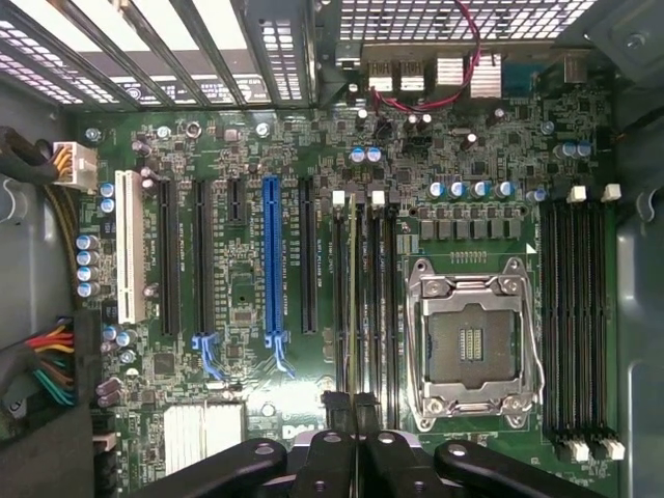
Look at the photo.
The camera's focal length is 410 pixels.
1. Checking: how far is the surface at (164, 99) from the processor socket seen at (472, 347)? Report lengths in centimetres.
roughly 23.0 cm
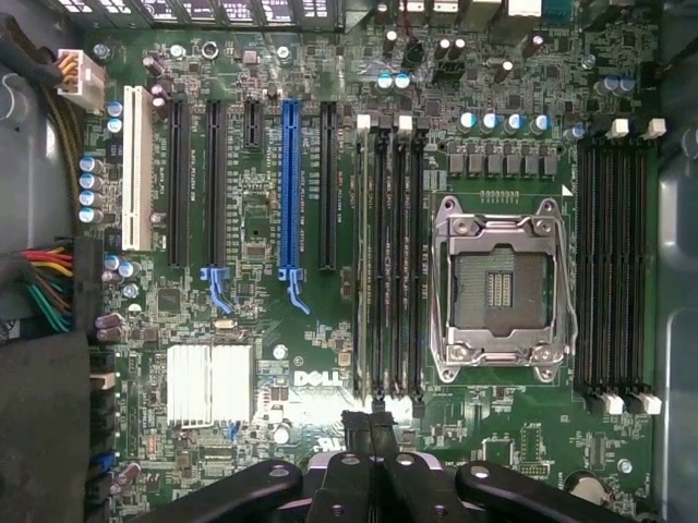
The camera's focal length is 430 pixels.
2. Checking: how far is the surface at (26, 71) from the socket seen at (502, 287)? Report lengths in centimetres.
roughly 25.0 cm
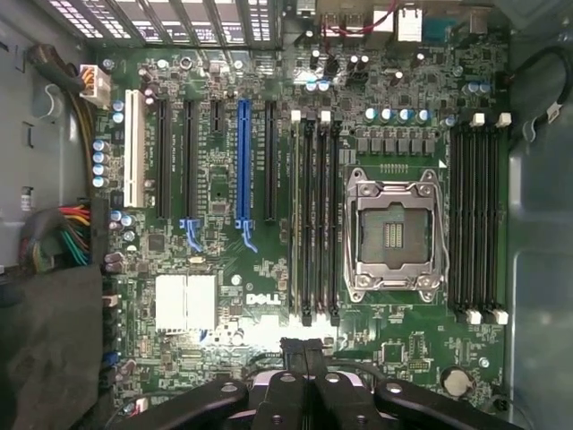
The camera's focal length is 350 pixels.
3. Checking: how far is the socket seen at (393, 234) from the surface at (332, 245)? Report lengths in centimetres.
roughly 4.8 cm
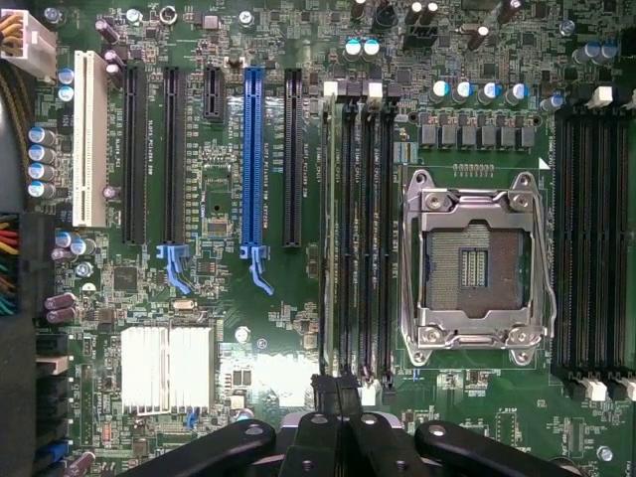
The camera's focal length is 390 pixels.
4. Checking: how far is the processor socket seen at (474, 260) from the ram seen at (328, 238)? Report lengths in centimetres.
roughly 7.8 cm
